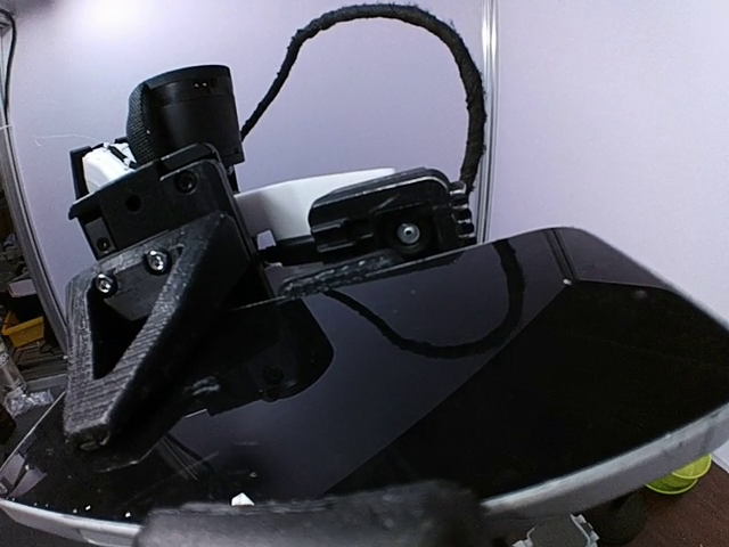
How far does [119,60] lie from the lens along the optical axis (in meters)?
0.50

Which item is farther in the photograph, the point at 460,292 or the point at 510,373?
the point at 460,292

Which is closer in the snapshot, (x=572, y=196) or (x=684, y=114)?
(x=684, y=114)

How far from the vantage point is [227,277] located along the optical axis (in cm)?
10.7

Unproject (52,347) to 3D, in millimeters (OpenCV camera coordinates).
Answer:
(-779, 187, 715)

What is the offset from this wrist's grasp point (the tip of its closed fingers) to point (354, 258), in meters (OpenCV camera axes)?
(-0.007, -0.059, 0.036)

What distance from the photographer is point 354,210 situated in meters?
0.12

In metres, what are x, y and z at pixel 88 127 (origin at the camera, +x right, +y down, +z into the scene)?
(-0.496, -0.253, 0.522)

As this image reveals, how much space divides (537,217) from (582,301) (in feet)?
2.68

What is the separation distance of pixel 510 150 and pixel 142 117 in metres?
0.83

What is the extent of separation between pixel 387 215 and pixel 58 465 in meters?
0.12

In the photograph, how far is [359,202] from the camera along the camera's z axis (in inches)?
4.84

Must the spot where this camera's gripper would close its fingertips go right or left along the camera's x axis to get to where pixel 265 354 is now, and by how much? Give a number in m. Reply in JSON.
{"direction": "left", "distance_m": 0.023}

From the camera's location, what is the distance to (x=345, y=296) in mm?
89

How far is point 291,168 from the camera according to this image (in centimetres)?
72.1

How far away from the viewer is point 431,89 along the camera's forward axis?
77.1 centimetres

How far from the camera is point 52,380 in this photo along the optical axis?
62.3 cm

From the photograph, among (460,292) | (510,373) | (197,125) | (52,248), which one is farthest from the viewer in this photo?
(52,248)

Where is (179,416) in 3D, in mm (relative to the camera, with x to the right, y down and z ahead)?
(-37, 28, 64)

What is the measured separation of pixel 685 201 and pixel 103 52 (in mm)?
1005

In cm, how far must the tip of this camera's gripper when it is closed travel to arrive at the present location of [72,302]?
10.6

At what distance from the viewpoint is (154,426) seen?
0.06 m

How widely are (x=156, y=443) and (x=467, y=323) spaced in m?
0.06

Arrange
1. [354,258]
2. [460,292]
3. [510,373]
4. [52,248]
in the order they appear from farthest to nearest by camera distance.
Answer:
1. [52,248]
2. [354,258]
3. [460,292]
4. [510,373]

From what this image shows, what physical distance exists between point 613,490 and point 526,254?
0.189 ft

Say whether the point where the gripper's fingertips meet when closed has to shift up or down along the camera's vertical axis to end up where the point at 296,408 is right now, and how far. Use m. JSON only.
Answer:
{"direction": "up", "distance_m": 0.032}

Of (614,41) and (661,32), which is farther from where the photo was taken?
(614,41)
